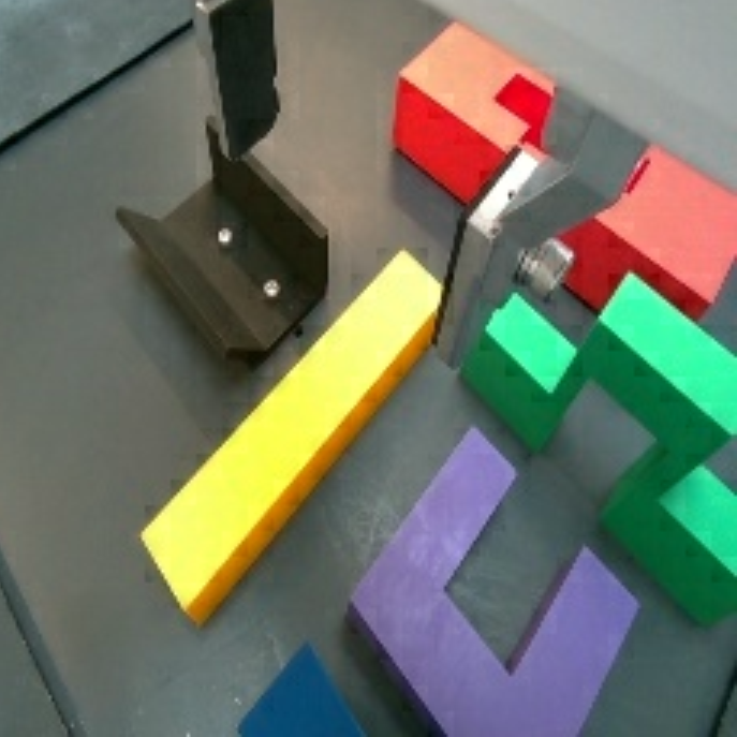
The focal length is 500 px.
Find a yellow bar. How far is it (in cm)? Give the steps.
Pixel: (300, 432)
Endpoints: (261, 403), (332, 463)
Size in the image = sqrt((332 - 261)^2 + (463 - 403)^2) = 93 px
Physical size ≈ 5.0 cm
Depth = focal length * physical size / size in the image = 500 * 5.0 / 93 = 26.9 cm
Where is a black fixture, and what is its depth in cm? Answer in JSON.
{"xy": [230, 265], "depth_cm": 35.7}
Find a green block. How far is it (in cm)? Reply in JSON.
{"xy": [638, 400], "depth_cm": 22.9}
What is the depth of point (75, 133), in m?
0.428
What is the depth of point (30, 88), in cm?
42.0
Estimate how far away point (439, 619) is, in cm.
23.7
